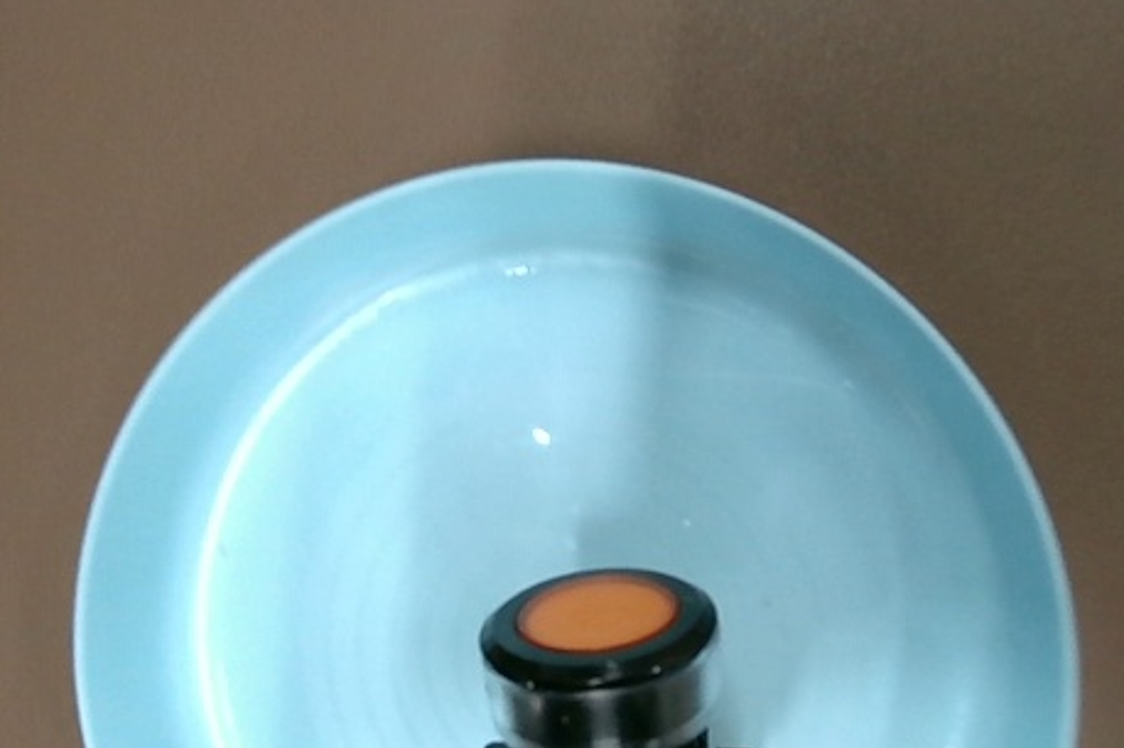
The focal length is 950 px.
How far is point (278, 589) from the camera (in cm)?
19.2
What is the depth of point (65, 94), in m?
0.20
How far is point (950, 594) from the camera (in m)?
0.18
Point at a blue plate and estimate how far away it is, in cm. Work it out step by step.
Location: (509, 376)
Opposite edges: (89, 530), (1051, 533)
Apparent size = √((1051 - 89)² + (533 - 530)²) = 962 px
Actual size ≈ 17.9 cm
Distance = focal length · actual size / apparent size = 950 · 17.9 / 962 = 17.7 cm
